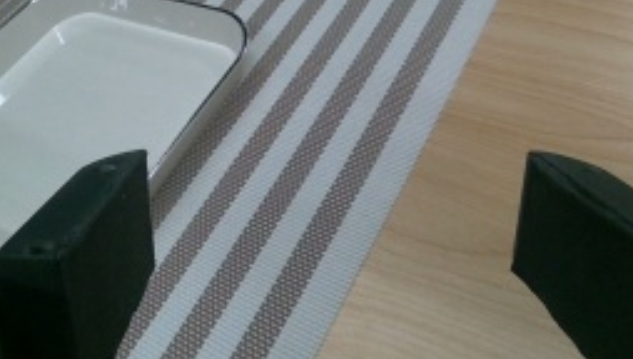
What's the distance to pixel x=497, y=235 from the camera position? ~7.6 inches
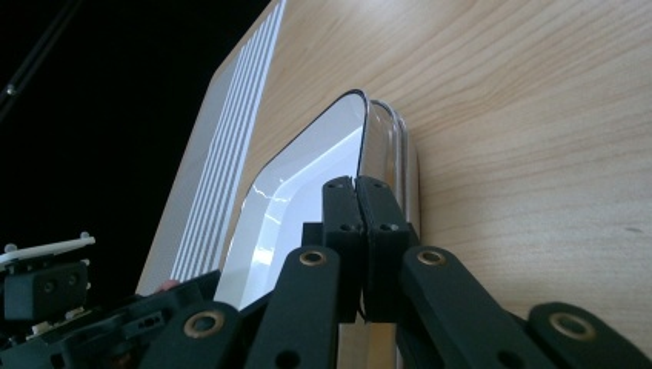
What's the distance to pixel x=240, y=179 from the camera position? ~14.1 inches
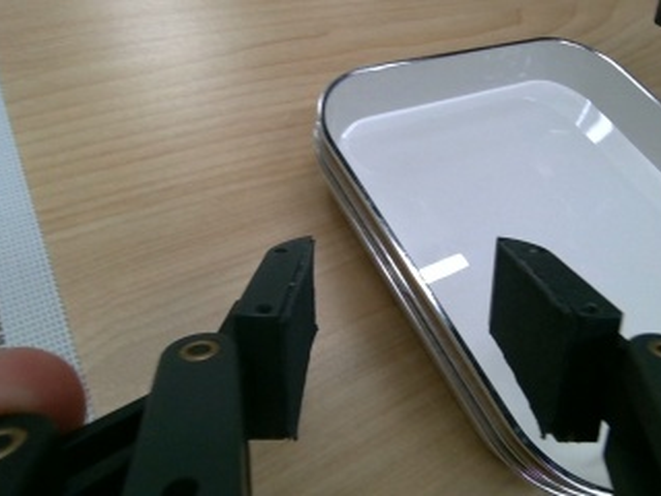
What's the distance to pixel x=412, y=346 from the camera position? ~5.6 inches
